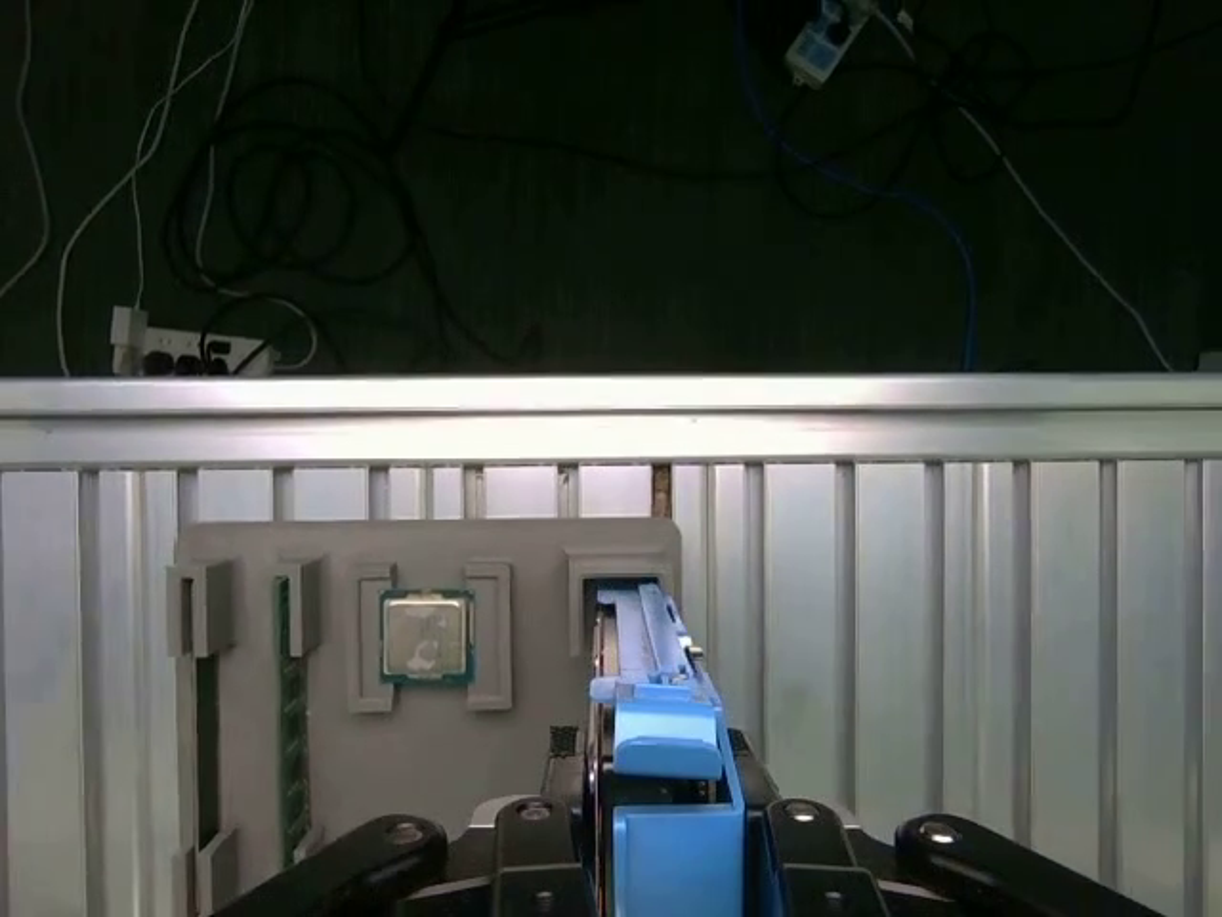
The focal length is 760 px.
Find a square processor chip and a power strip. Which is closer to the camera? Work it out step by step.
Square processor chip: pixel (424, 637), depth ≈ 30.0 cm
Power strip: pixel (182, 348), depth ≈ 112.3 cm
Depths: 30.0 < 112.3
Closer to the camera: square processor chip
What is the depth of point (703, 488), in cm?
32.5
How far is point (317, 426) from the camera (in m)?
0.32
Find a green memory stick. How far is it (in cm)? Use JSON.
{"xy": [293, 717], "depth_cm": 29.7}
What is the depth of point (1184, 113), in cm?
117.5
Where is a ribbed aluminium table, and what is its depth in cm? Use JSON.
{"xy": [955, 612], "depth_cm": 33.1}
